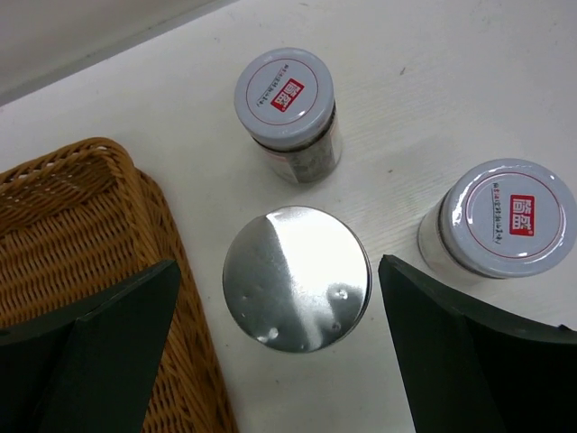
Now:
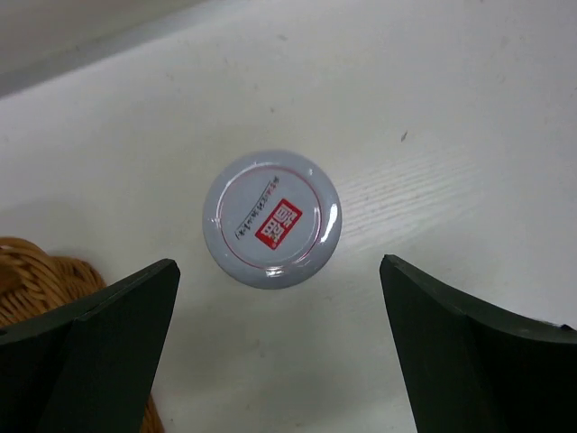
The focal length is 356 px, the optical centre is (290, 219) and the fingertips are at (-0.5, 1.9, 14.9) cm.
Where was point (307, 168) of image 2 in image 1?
[310, 57]
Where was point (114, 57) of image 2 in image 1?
[175, 29]
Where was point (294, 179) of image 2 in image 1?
[299, 65]
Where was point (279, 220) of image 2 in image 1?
[287, 92]
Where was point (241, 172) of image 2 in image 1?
[260, 66]
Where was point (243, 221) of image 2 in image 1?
[262, 95]
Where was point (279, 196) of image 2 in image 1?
[288, 77]
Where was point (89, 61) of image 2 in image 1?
[157, 34]
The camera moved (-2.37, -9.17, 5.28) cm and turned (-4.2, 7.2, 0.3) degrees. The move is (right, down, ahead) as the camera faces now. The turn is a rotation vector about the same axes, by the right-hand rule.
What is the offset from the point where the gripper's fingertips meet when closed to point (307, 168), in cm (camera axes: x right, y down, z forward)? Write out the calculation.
Match in image 1: (310, 57)
Lens distortion: small
Corrected for the turn = (310, 57) rotated by (4.2, -7.2, -0.3) degrees = (264, 24)
Shift in y = 24 − 168 = -144 px
Pixels from centre = 24 − 219 = -195 px
Depth = (focal length × move down − pixels from centre × move ahead) / shift = (356 × (-9.17) − (-195) × 5.28) / (-144) = (-3264.52 − (-1029.6)) / (-144) = -2234.92 / (-144) = 15.5 cm
Right of the camera = (x − centre x) × depth / focal length = (307 − 290) × 15.5 / 356 = 0.7 cm
Down from the camera = (y − centre y) × depth / focal length = (168 − 219) × 15.5 / 356 = -2.2 cm
Offset = (right, down, depth) − fingertips = (0.7, -2.2, 15.5) − (-0.5, 1.9, 14.9) = (1.2, -4.1, 0.6) cm
Between the fingers? no
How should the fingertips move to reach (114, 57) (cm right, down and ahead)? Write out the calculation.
Match in image 1: (175, 29)
Lens distortion: small
Corrected for the turn = (175, 29) rotated by (4.2, -7.2, -0.3) degrees = (115, -16)
Shift in y = -16 − 57 = -73 px
Pixels from centre = -16 − 219 = -235 px
Depth = (focal length × move down − pixels from centre × move ahead) / shift = (356 × (-9.17) − (-235) × 5.28) / (-73) = (-3264.52 − (-1240.8)) / (-73) = -2023.72 / (-73) = 27.7 cm
Right of the camera ≈ -13.9 cm
Down from the camera ≈ -12.8 cm
Offset = (right, down, depth) − fingertips = (-13.9, -12.8, 27.7) − (-0.5, 1.9, 14.9) = (-13.4, -14.7, 12.8) cm
Between the fingers? no
